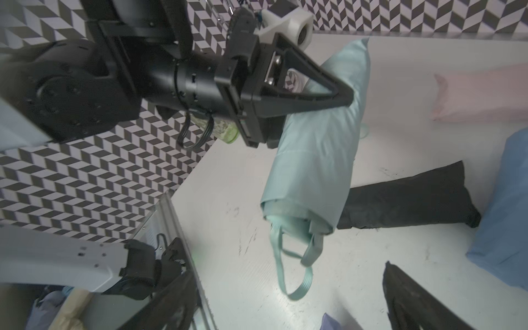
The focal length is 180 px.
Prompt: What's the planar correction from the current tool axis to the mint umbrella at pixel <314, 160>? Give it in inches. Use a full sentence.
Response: To center the mint umbrella at pixel <314, 160> on the tool axis, the gripper moves 1.1 in to the right and 1.3 in up.

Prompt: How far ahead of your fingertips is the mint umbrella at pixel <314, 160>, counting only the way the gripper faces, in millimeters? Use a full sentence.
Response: The approach-axis offset between the TCP and the mint umbrella at pixel <314, 160> is 62 mm.

